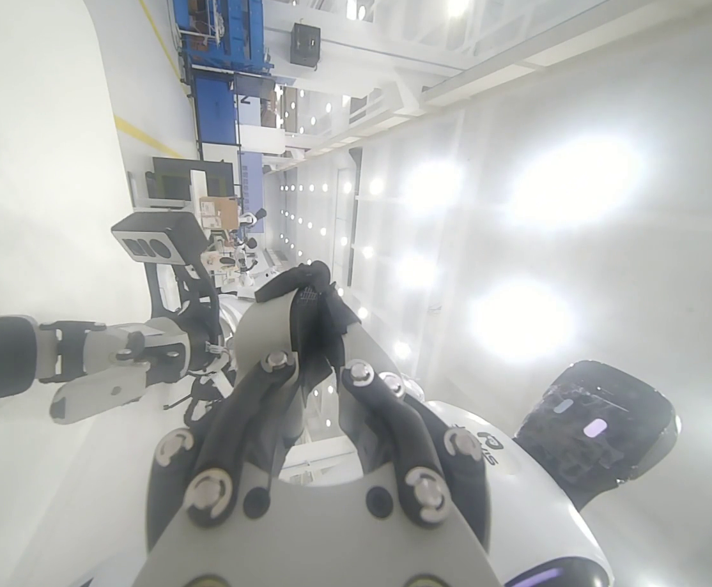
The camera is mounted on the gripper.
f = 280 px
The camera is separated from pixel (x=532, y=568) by 33cm.
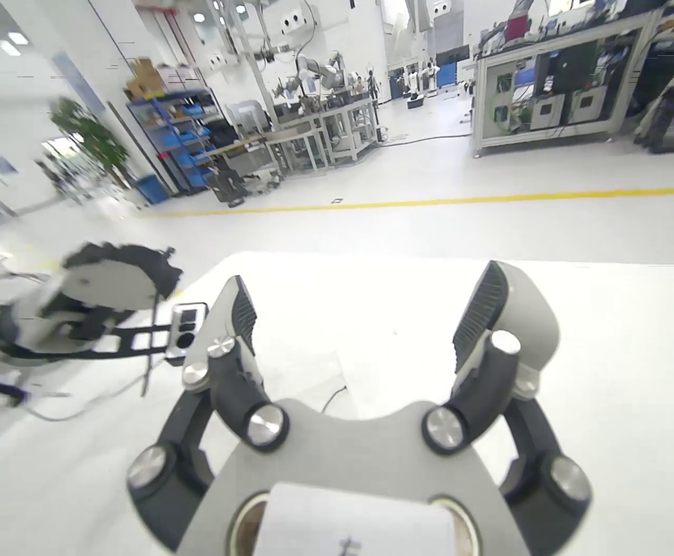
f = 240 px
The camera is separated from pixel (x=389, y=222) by 203cm.
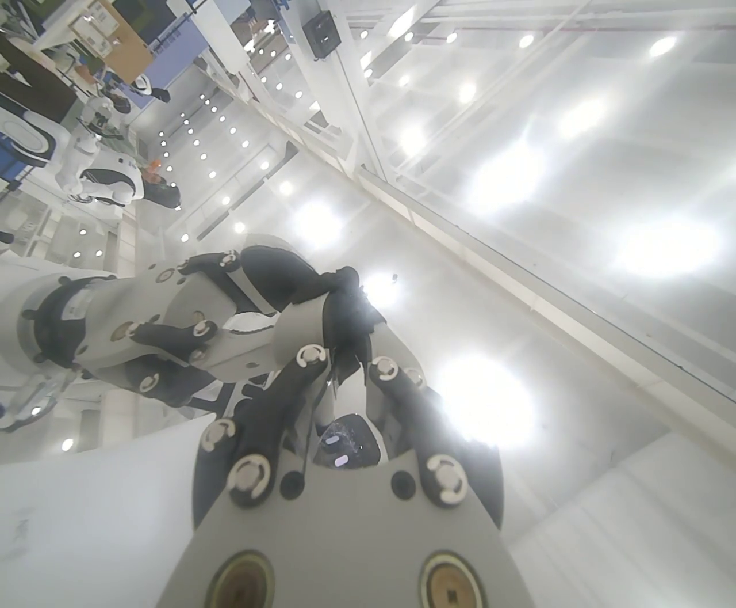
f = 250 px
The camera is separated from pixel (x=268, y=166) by 604cm.
